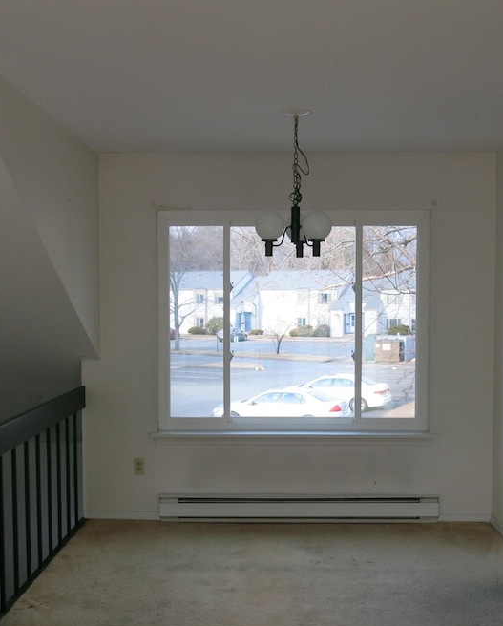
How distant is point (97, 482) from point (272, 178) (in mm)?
2383

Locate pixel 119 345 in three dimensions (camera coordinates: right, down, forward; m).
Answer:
(-0.90, 0.22, 4.43)

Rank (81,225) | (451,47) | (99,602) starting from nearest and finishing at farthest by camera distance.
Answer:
(451,47)
(99,602)
(81,225)

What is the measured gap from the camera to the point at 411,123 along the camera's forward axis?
354 centimetres

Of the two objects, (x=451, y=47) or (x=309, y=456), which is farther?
(x=309, y=456)

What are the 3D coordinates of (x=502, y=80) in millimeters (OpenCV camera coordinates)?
(1083, -1002, 2822)

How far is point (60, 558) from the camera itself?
3.77m

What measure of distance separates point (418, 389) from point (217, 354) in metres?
1.39

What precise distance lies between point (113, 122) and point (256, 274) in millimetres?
1427

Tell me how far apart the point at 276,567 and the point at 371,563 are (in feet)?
1.81

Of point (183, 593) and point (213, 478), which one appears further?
point (213, 478)

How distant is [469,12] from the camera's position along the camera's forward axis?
2149mm

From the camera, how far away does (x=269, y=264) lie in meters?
4.45

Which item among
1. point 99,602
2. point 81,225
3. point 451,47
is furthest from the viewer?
point 81,225

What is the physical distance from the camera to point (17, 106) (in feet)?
9.84

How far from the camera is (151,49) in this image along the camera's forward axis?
2465 mm

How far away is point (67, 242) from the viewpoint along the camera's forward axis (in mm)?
3727

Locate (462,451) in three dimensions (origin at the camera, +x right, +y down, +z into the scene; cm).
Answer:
(142, 94, 436)

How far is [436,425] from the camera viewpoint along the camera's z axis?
436cm

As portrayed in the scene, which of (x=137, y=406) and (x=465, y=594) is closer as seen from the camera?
(x=465, y=594)

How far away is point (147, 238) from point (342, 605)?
2.57m

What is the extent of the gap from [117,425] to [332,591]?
1.84 meters

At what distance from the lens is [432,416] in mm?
4362
